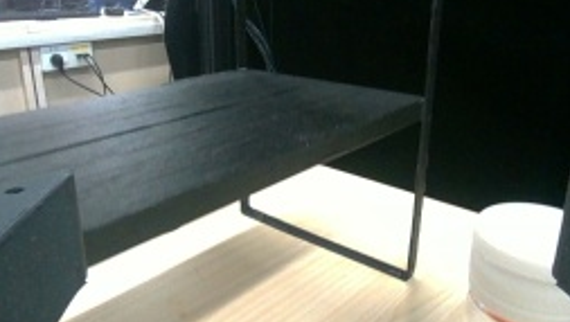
Operator: Where in the image can you see a white-lidded jar? Don't guess: give "missing" if it isn't shown.
Robot: (521, 305)
Operator: From the spot at (523, 19), how far is the spot at (476, 115)? Reply in plain English.
Robot: Roughly 23.2 cm.
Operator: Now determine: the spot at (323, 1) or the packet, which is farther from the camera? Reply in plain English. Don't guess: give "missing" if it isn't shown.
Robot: missing
Operator: Not the pixel distance, the real one: how far is the spot at (485, 228) from the spot at (476, 233)? Reply in plain English.
Robot: About 0.5 cm apart.
